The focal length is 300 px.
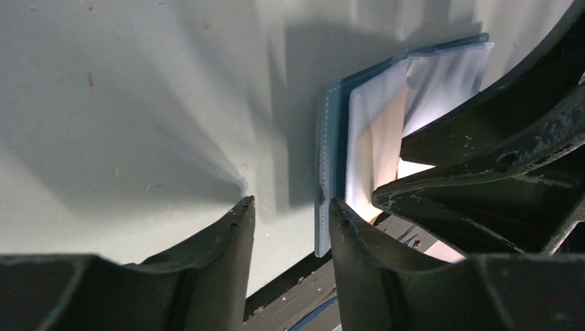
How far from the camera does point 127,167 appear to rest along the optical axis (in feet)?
0.363

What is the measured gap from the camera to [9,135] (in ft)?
0.284

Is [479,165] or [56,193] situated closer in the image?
[56,193]

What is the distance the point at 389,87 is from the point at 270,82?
0.065m

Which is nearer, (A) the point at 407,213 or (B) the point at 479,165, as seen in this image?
(B) the point at 479,165

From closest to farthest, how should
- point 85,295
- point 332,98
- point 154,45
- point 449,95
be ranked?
point 85,295 → point 154,45 → point 332,98 → point 449,95

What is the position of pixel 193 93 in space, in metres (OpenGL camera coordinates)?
(-0.038, 0.027, -0.111)

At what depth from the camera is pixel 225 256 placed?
83 millimetres

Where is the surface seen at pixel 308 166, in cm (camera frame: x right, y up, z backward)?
(0.7, 0.0, -16.8)

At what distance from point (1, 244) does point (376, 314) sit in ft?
0.399

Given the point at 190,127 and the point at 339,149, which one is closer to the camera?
the point at 190,127

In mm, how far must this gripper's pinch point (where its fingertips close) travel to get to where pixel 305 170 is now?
26

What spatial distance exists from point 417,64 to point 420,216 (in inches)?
3.32

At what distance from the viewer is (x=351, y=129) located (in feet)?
0.470

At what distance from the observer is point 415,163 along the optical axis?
20.2cm

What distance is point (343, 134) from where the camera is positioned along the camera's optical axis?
5.82 inches

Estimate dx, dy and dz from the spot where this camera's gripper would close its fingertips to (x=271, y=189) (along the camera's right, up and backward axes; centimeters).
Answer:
(-1.1, 0.6, -1.1)

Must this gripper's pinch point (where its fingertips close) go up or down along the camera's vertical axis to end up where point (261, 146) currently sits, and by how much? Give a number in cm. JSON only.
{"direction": "up", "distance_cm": 2.8}

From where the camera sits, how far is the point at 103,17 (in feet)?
0.281

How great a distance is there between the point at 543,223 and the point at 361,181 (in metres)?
0.080

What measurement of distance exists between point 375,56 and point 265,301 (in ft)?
0.580

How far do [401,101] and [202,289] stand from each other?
0.145 metres

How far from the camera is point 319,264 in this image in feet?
0.754

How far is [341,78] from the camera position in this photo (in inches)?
5.85

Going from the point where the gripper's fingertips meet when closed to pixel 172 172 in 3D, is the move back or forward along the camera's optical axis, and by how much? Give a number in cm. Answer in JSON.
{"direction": "back", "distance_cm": 2.7}

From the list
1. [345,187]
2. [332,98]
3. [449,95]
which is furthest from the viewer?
[449,95]

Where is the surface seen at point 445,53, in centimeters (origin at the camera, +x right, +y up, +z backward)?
(9.0, 6.7, -17.6)
